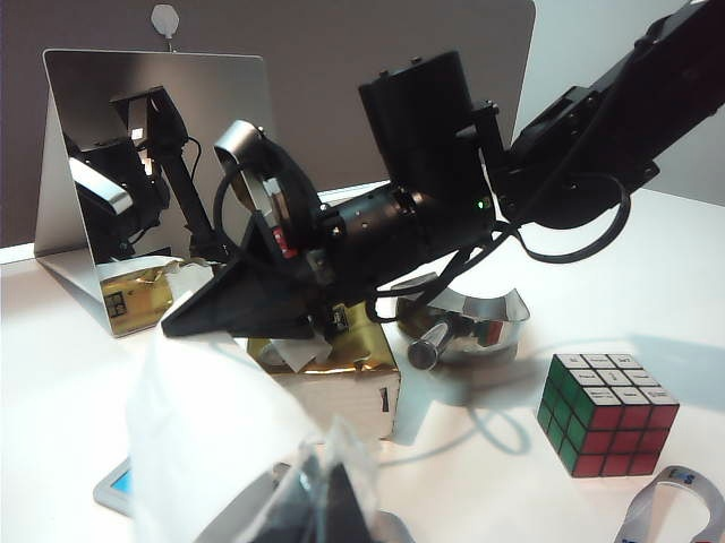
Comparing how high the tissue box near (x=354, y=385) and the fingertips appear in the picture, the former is higher.
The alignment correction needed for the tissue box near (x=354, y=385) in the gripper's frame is 0.4 cm left and 14.0 cm down.
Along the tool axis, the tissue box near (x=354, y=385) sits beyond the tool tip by 18.4 cm.
